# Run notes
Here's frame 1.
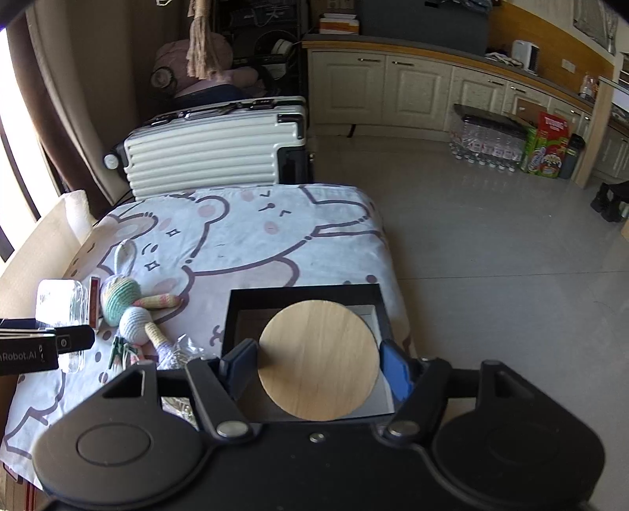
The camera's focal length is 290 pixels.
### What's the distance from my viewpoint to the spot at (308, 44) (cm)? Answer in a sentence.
Along the camera's viewing axis, the spot at (308, 44) is 88 centimeters out.

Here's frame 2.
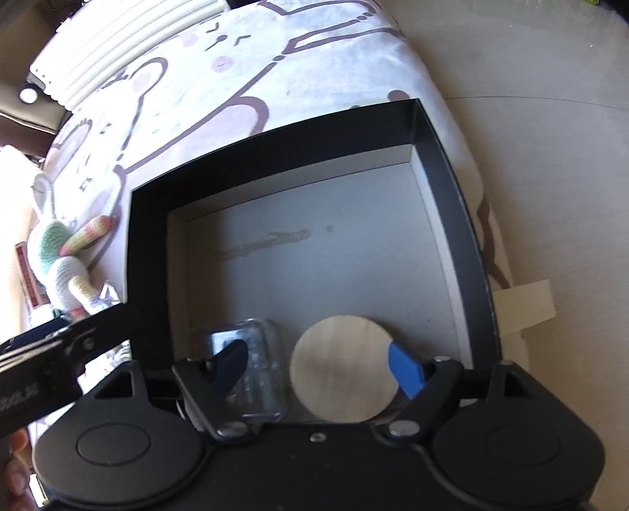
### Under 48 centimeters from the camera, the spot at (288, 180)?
yes

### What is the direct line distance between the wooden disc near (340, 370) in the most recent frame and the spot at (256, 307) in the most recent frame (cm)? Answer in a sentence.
The 3D distance between the wooden disc near (340, 370) in the most recent frame and the spot at (256, 307) in the most recent frame comes to 7 centimeters.

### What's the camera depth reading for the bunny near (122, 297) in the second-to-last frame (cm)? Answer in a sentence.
The camera depth at the bunny near (122, 297) in the second-to-last frame is 37 centimeters.

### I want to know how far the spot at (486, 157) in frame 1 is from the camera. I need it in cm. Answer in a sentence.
The range from the camera to the spot at (486, 157) in frame 1 is 115 centimeters.

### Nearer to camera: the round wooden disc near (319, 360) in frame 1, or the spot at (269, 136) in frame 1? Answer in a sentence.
Between the round wooden disc near (319, 360) in frame 1 and the spot at (269, 136) in frame 1, the one that comes first in depth is the round wooden disc near (319, 360) in frame 1.

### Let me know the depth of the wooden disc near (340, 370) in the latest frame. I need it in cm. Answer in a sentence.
Seen from the camera, the wooden disc near (340, 370) in the latest frame lies at a depth of 17 centimeters.

